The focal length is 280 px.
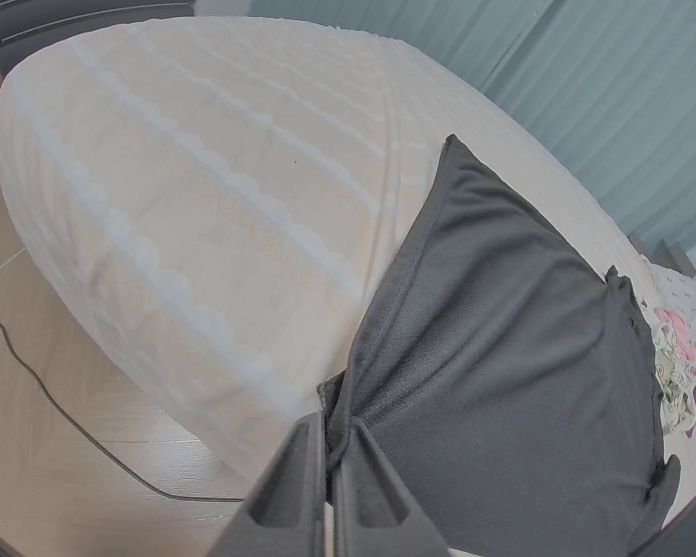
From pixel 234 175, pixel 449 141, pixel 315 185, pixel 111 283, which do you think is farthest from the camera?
pixel 449 141

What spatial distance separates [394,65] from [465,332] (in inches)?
27.31

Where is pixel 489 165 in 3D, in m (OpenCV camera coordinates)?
(0.235, -0.186, 0.412)

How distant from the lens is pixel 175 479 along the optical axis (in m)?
0.345

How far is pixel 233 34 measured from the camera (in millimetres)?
302

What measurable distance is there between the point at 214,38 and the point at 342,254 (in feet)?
1.234

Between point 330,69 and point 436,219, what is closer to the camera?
point 436,219

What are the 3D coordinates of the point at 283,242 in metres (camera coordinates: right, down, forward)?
(-0.038, -0.021, 0.161)

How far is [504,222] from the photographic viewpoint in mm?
274

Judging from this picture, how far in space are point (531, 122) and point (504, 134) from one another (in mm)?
925

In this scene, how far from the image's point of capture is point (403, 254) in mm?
191

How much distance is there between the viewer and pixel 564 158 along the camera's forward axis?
123.4 centimetres

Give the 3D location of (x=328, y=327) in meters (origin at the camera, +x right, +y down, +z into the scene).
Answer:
(-0.011, 0.027, 0.148)

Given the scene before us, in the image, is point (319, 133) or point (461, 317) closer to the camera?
point (461, 317)

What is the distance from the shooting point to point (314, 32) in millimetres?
470

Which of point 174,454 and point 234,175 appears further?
point 174,454

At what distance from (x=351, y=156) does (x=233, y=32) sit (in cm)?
31.8

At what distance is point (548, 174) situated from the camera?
0.660 metres

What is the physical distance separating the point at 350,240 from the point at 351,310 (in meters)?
0.051

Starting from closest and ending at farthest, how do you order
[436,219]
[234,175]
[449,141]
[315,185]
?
[234,175], [315,185], [436,219], [449,141]

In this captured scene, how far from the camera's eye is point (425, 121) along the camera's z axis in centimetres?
39.1

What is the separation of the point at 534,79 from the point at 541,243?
1461 millimetres

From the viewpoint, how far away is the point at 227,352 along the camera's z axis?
5.03 inches
